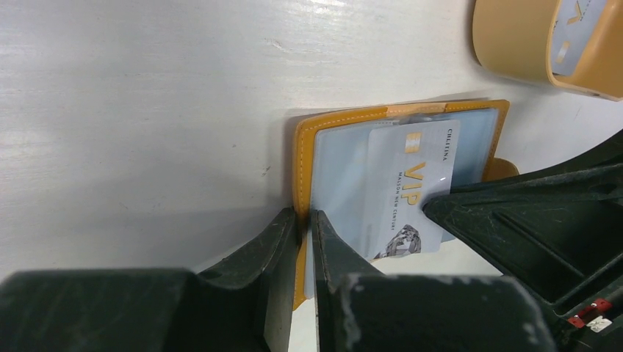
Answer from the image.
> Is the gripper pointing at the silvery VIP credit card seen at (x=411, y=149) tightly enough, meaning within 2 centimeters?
nope
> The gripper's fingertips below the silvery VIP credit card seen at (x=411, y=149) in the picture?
yep
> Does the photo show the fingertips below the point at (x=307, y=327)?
nope
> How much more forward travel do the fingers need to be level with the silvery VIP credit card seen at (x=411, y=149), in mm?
36 millimeters
